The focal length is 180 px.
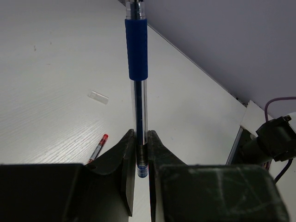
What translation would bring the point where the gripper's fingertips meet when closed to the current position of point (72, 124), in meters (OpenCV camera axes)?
(-0.138, 0.004, 0.189)

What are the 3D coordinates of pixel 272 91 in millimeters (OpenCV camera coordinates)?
(439, -77, 635)

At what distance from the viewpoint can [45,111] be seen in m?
0.331

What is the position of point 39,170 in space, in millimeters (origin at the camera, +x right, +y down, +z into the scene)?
(-21, 11, 34)

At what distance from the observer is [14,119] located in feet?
0.981

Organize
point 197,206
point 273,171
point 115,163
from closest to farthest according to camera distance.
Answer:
point 197,206 < point 115,163 < point 273,171

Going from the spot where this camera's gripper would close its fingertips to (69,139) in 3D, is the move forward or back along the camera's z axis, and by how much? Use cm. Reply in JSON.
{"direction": "forward", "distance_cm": 17.0}

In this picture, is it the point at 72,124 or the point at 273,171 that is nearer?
the point at 72,124

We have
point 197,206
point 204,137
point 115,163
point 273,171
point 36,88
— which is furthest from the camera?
point 273,171

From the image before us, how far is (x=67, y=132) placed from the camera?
0.324m

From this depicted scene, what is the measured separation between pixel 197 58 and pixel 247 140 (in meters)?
0.372

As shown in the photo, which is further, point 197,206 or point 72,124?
point 72,124

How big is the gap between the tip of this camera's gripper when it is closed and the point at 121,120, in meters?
0.247

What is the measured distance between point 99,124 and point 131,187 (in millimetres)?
267

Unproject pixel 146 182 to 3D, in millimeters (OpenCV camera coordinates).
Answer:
(-5, 125, 331)

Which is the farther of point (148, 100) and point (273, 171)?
point (273, 171)

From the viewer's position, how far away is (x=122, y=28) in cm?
62.5

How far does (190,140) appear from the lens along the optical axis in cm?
44.0

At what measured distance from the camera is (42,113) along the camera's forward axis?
1.068 feet

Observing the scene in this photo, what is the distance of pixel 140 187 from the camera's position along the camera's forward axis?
12.65 inches

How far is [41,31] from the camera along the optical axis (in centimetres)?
45.0

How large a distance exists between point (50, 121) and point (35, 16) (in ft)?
1.090

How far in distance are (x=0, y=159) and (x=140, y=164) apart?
0.246 metres

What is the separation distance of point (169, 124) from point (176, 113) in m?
0.049

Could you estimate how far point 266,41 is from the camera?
57.9 cm

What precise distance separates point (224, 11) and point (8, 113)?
67.0 cm

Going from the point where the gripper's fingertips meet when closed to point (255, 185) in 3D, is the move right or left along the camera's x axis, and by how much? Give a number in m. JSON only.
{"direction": "right", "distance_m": 0.025}
